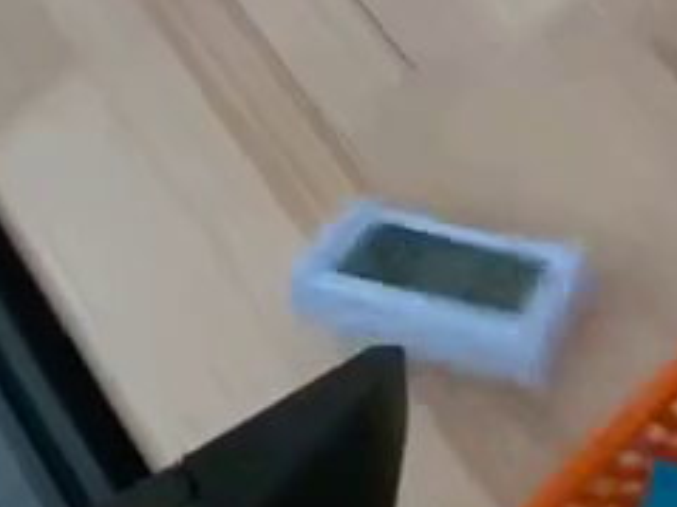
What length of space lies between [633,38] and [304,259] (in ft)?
0.331

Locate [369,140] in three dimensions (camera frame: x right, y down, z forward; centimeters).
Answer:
(0.9, -3.0, 24.4)

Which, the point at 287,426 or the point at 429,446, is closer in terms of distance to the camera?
the point at 287,426

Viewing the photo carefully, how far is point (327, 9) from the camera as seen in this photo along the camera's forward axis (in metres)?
0.254

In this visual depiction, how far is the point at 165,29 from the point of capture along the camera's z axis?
0.275 meters

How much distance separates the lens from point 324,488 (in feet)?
0.266

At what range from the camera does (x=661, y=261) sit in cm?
20.7

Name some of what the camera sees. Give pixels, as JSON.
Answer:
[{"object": "orange tray", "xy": [624, 502]}]

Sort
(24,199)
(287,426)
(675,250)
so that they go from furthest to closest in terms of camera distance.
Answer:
(24,199) → (675,250) → (287,426)

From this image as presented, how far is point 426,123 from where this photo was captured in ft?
0.779

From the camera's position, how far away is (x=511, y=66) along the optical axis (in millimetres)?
230

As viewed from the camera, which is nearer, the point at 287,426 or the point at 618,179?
the point at 287,426

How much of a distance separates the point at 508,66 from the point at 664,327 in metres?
0.077

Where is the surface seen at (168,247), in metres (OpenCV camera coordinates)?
(-0.043, -0.002, 0.265)

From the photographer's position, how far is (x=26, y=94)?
0.958ft

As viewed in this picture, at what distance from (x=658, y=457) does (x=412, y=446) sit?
7.2cm

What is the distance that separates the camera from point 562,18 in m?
0.226

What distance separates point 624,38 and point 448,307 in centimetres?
8.0
